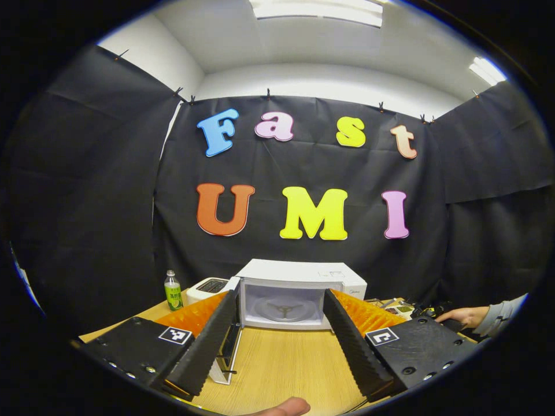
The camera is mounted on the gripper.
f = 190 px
Q: Estimate the true distance between the point at (235, 86) and the point at (216, 231). Tell me briefly.
A: About 128.6 cm, straight-line.
Q: Can you tell how far the point at (216, 231) is from the camera? Tell me briefly.
A: Maybe 85.8 cm.
Q: The point at (373, 285) and the point at (338, 280): distance? Tell me briefly.
A: Roughly 47.8 cm in a straight line.
